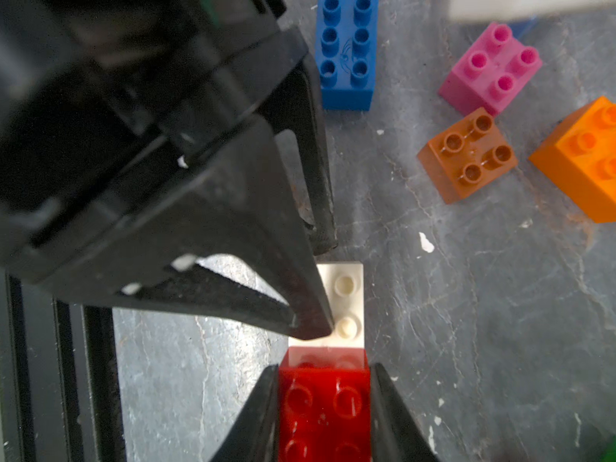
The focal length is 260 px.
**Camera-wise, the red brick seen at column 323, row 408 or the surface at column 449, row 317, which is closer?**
the red brick seen at column 323, row 408

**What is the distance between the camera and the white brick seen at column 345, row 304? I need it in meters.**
about 0.11 m

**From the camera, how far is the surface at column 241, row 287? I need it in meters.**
about 0.09 m

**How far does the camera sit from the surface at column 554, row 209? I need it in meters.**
about 0.13 m

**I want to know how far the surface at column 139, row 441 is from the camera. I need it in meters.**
about 0.16 m

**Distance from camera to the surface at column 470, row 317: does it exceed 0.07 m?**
yes

